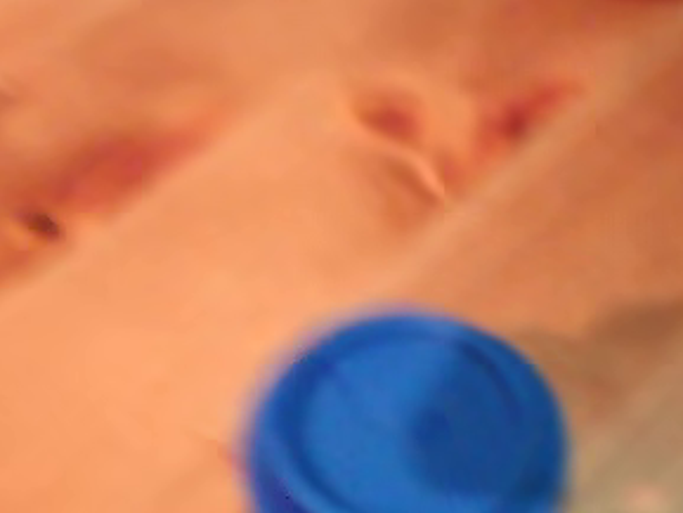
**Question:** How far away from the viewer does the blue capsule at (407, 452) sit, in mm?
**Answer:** Approx. 114 mm.

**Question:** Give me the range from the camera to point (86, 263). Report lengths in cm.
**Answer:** Approx. 19.1 cm.

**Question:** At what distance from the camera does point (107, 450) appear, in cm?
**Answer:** Approx. 16.5 cm.

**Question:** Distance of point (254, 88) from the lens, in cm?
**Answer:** Approx. 21.9 cm.

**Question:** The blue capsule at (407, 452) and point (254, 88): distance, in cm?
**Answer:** Approx. 12.1 cm.

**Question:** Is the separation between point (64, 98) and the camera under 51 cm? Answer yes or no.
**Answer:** Yes.

